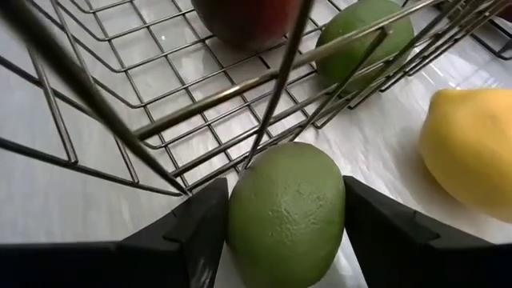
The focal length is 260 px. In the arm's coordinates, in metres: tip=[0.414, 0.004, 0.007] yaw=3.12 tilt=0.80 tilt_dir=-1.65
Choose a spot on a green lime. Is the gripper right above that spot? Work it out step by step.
Green lime: pixel (286, 211)
Where the gripper would land: (285, 189)
Offset right in the picture ≈ -0.004 m
Offset up in the picture ≈ -0.013 m
Picture right, in the arm's axes = (cos(yaw), sin(yaw)) = (cos(3.12), sin(3.12)) = (-1.000, 0.022)
Picture up, in the arm's axes = (-sin(yaw), cos(yaw)) = (-0.022, -1.000)
Move = offset right × picture right + offset up × picture up = -0.004 × (-1.000, 0.022) + (-0.013) × (-0.022, -1.000) = (0.004, 0.013) m
New position = tip + move = (0.414, 0.004) + (0.004, 0.013) = (0.418, 0.017) m
Distance to move = √(0.004² + 0.013²) = 0.014 m
Lined up (within 0.02 m)? 0.014 < 0.02, so yes
